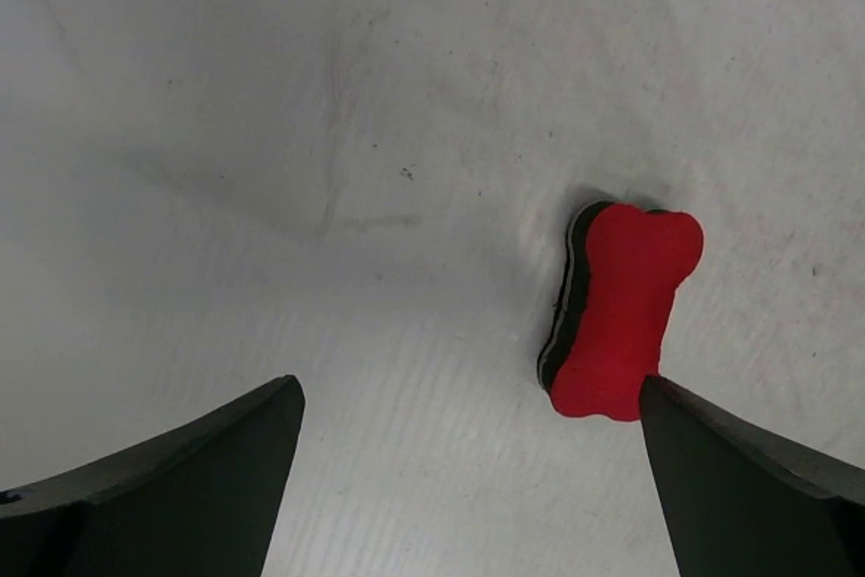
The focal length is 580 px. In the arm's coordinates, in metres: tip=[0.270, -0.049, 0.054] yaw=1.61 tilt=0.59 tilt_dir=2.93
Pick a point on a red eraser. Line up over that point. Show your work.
Red eraser: pixel (631, 256)
Spot straight below the gripper: (449, 328)
Gap right in the picture ≈ 0.054 m
Gap up in the picture ≈ 0.026 m
Picture right, in the arm's axes = (cos(yaw), sin(yaw)) = (cos(1.61), sin(1.61)) = (-0.039, 0.999)
Picture up, in the arm's axes = (-sin(yaw), cos(yaw)) = (-0.999, -0.039)
Move = gap right × picture right + gap up × picture up = 0.054 × (-0.039, 0.999) + 0.026 × (-0.999, -0.039) = (-0.028, 0.053) m
Target = tip + move = (0.270, -0.049) + (-0.028, 0.053) = (0.242, 0.004) m
Length of the move = √((-0.028)² + 0.053²) = 0.060 m
Lined up to begin with (within 0.02 m)? 0.060 ≥ 0.02, so no
